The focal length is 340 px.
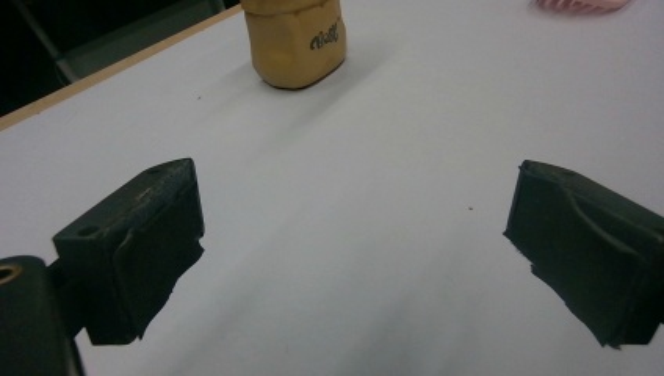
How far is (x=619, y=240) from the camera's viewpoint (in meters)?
0.063

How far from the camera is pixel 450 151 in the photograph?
20.6 centimetres

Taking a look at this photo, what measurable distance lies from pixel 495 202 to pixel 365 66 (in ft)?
0.575

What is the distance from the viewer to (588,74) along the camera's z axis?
9.41 inches

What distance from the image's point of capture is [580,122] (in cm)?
20.6

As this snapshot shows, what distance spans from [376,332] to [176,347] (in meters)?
0.086

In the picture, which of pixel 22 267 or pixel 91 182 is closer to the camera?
pixel 22 267

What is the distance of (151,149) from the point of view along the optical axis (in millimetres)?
257

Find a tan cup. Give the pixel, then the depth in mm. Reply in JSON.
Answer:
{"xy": [295, 39], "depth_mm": 254}

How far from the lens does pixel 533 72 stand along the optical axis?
0.250m

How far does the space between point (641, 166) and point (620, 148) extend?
1.6 cm

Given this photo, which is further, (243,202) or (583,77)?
(583,77)

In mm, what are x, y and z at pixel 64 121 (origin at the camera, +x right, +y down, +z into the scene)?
(-248, -62, 313)

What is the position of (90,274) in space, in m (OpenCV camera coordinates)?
(-0.045, 0.016, 0.063)

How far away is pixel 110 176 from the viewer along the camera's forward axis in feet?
0.792

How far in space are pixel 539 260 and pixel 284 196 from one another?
0.464 ft

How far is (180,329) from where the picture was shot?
0.494 feet
